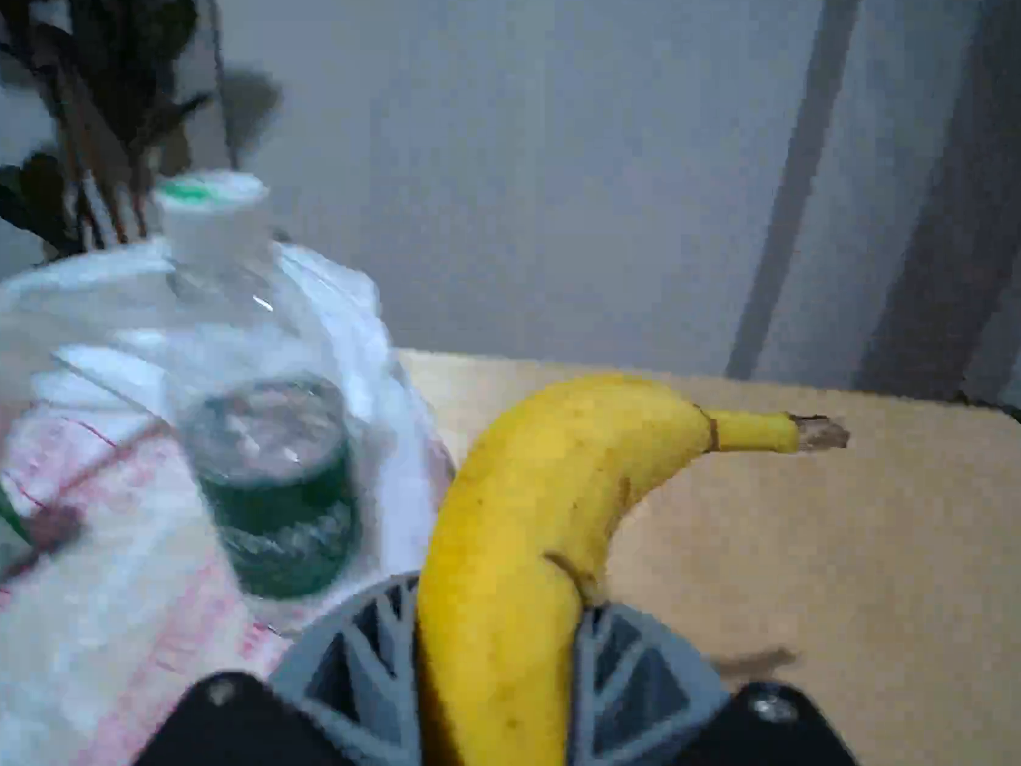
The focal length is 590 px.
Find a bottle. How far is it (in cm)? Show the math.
Position in the image: (254, 396)
Edges: (168, 404), (335, 364)
Size in the image = sqrt((335 - 168)**2 + (404 - 364)**2) = 172 px
Real size ~ 5.5 cm
Depth = focal length * real size / size in the image = 590 * 5.5 / 172 = 18.9 cm
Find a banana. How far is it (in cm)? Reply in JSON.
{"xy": [535, 505], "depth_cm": 10.6}
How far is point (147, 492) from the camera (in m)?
0.318
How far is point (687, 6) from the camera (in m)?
1.029
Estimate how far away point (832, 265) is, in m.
1.493
